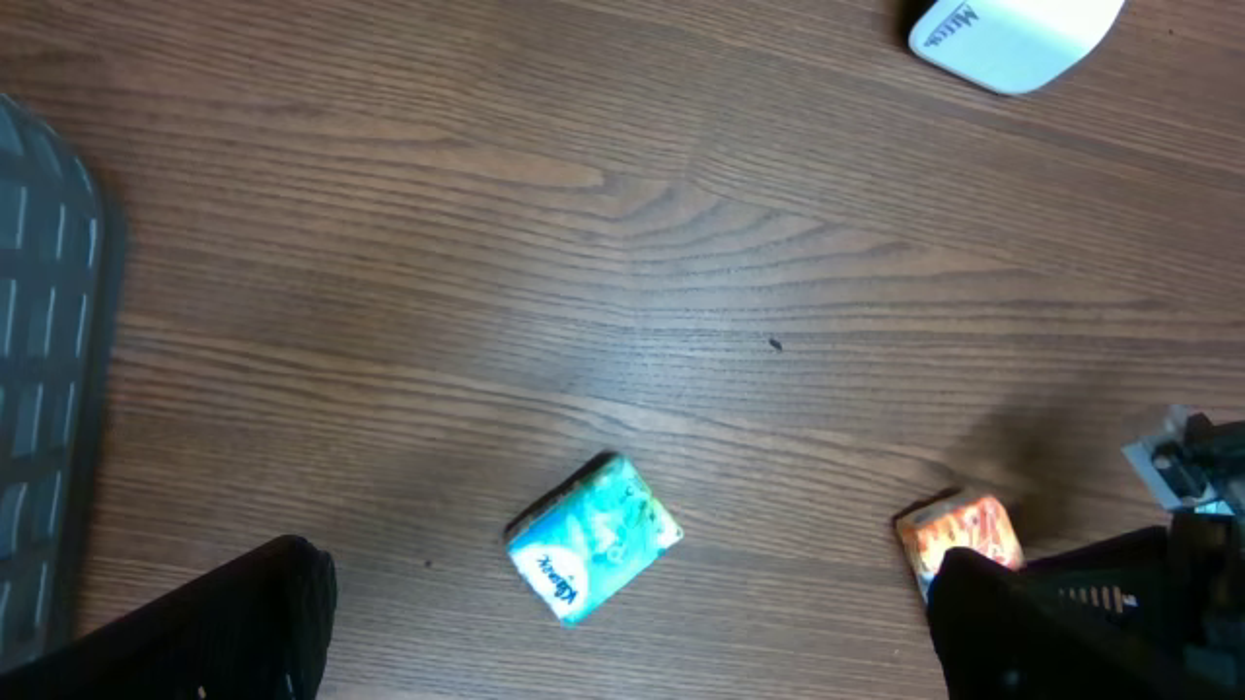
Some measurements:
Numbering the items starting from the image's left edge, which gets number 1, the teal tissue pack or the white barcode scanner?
The teal tissue pack
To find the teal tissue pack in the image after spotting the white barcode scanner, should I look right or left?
Left
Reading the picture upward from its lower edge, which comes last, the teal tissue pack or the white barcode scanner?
The white barcode scanner
